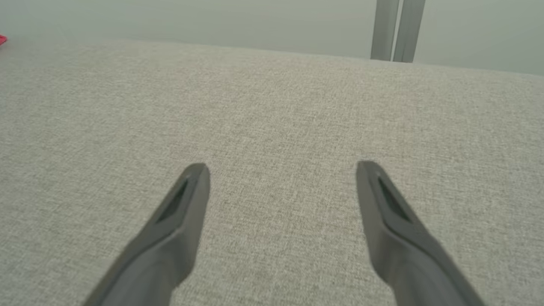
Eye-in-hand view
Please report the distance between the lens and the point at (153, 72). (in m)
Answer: About 0.336 m
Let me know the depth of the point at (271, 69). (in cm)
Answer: About 33.7 cm
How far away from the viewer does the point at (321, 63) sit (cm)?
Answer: About 35.3 cm
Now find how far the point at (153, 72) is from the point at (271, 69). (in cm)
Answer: About 10.8 cm
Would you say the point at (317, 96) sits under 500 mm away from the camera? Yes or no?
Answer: Yes
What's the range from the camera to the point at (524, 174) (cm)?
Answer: About 20.4 cm
